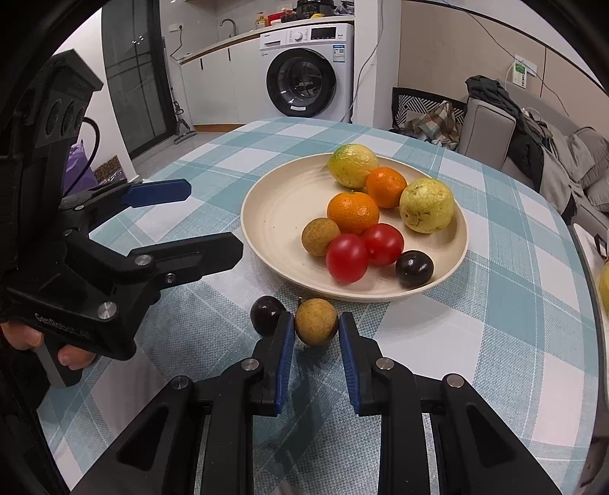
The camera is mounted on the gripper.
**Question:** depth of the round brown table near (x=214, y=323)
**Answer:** No round brown table in view, so I can't say.

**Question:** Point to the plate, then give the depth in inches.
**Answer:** (x=274, y=213), 9.1 inches

